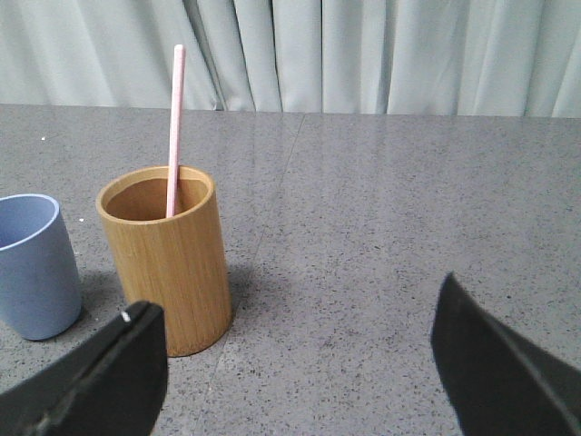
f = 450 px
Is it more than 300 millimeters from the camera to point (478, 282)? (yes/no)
yes

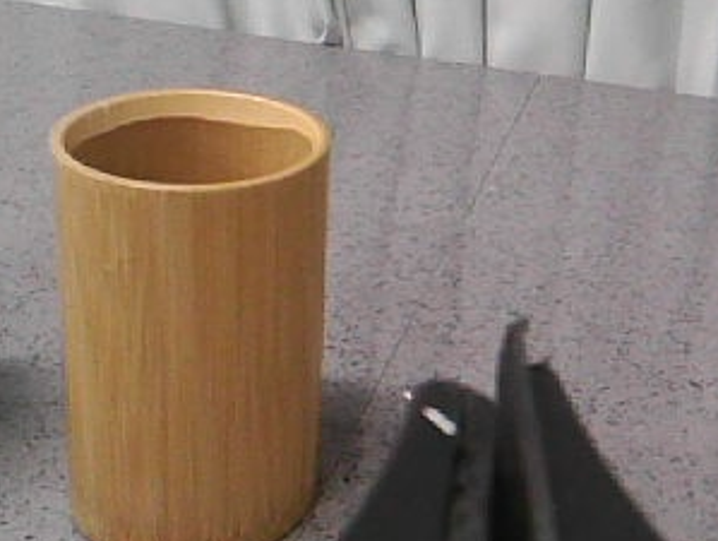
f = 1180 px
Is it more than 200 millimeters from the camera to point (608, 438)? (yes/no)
yes

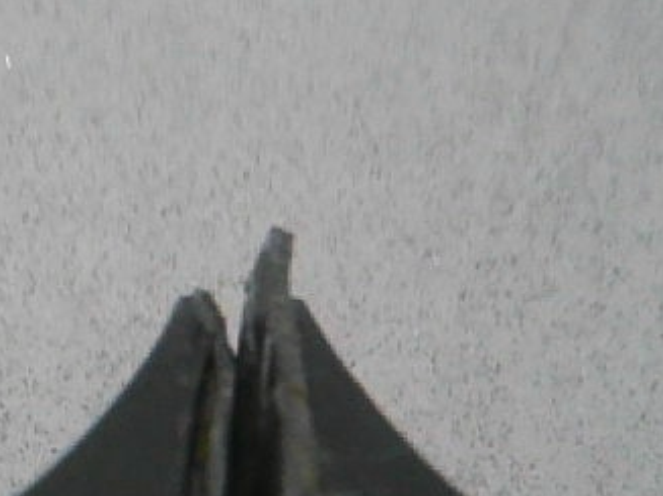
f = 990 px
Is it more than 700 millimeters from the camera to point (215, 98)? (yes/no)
no

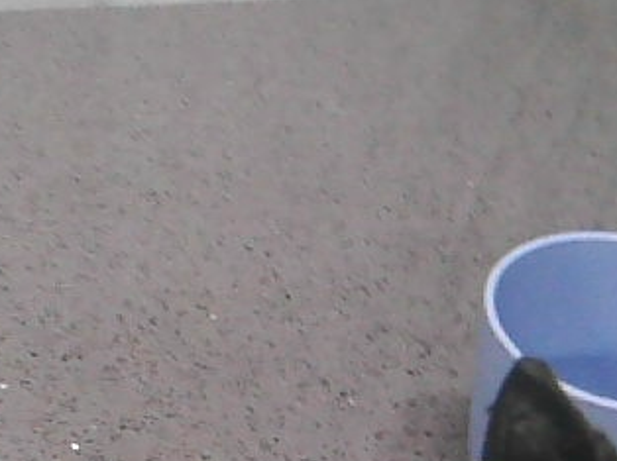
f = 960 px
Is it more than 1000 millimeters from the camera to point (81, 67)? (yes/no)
no

